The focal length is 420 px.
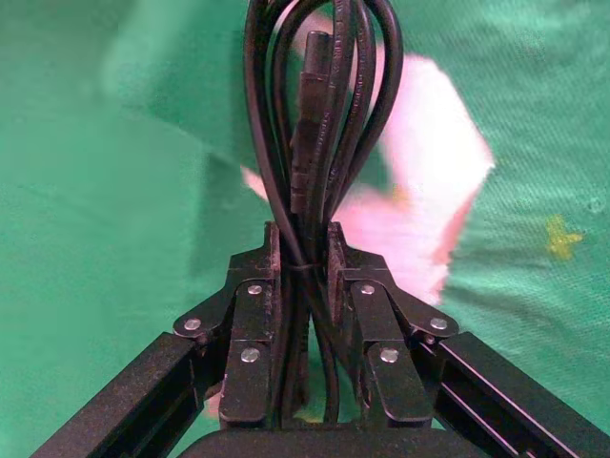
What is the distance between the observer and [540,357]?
0.177 m

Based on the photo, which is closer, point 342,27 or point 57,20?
point 342,27

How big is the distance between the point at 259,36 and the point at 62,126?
0.132m

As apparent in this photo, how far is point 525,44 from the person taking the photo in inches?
5.80

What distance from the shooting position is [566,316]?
0.169 m

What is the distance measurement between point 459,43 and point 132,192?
0.546ft

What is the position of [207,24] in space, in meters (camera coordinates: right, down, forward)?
(-0.043, -0.089, 0.177)

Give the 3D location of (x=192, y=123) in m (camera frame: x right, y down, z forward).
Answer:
(-0.054, -0.050, 0.193)

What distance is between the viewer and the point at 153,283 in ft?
0.746

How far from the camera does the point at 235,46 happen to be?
0.579 ft

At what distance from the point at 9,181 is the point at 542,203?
28.3 centimetres

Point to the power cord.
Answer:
(315, 114)

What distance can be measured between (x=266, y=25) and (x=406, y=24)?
0.052 m

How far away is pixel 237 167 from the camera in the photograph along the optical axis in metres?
0.192

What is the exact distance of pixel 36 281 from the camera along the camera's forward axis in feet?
0.843

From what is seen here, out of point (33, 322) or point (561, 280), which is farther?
point (33, 322)

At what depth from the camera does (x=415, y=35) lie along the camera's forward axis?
0.156 metres
